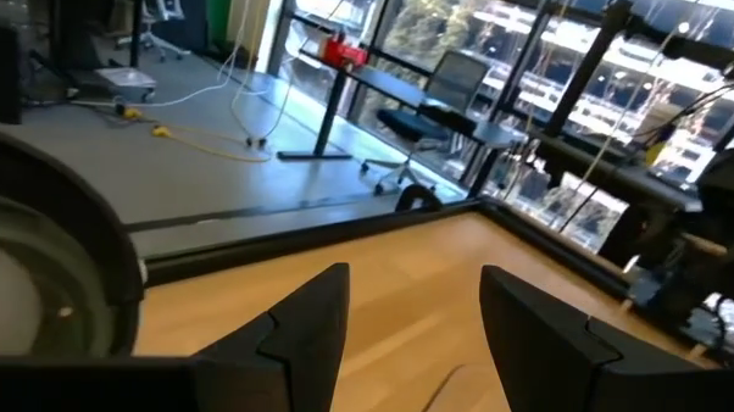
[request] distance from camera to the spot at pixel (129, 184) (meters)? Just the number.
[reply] 2.011
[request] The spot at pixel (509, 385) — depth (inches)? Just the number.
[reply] 3.4
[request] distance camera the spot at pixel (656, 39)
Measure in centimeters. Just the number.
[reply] 104.0
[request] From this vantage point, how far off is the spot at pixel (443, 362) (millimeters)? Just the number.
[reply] 377
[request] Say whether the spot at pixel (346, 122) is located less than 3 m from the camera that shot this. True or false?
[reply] False.
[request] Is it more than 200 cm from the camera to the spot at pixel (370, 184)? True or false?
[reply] True.
